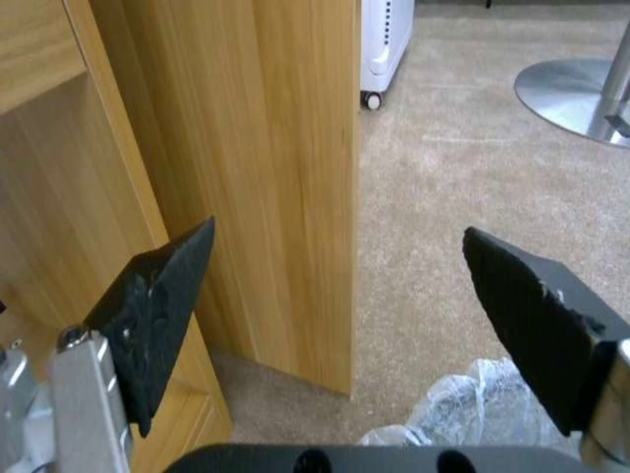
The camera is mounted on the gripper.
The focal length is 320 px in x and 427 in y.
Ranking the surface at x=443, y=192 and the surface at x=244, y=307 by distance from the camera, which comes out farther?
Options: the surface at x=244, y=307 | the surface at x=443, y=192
the surface at x=443, y=192
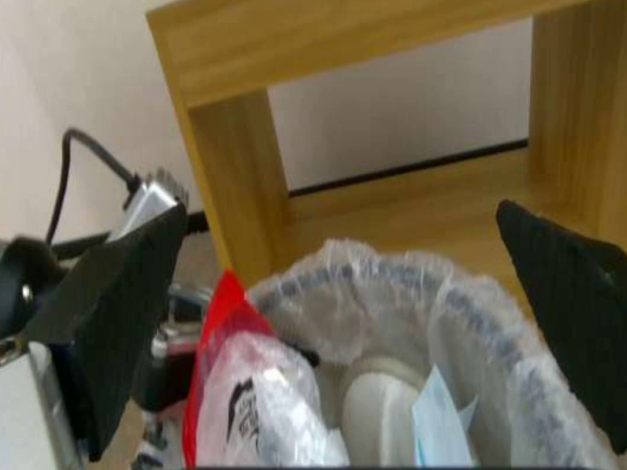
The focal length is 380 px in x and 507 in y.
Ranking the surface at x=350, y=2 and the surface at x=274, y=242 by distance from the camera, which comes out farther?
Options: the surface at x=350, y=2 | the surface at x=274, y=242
the surface at x=274, y=242
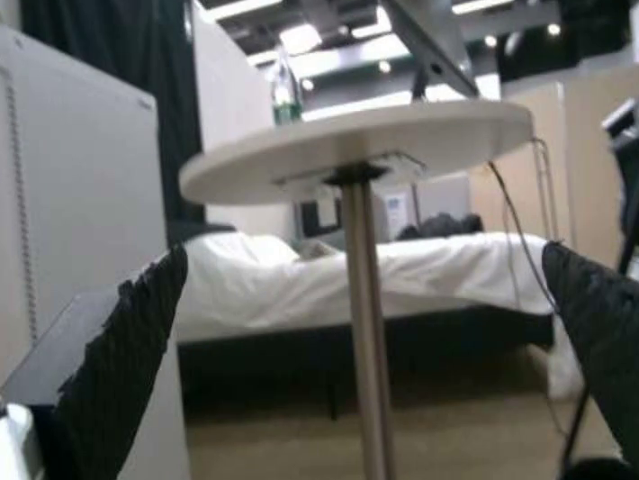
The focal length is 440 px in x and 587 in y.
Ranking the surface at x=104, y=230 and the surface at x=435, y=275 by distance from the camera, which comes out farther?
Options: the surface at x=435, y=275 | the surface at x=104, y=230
the surface at x=435, y=275
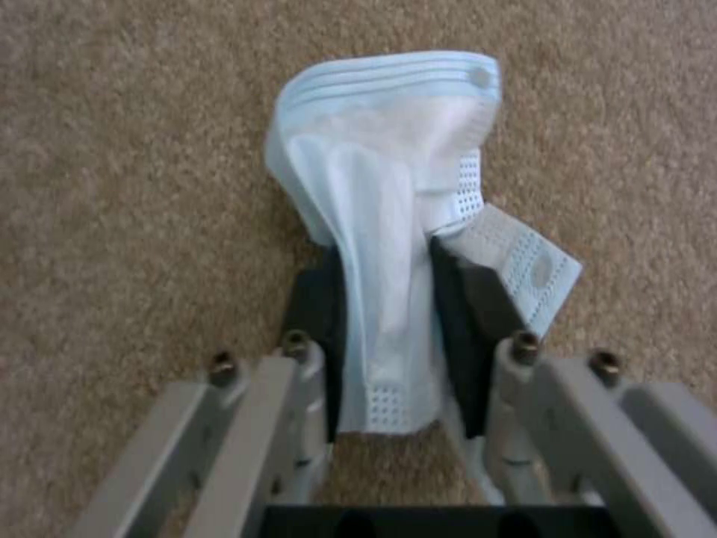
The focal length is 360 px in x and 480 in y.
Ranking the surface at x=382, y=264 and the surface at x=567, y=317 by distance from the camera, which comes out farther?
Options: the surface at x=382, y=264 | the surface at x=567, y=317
the surface at x=567, y=317
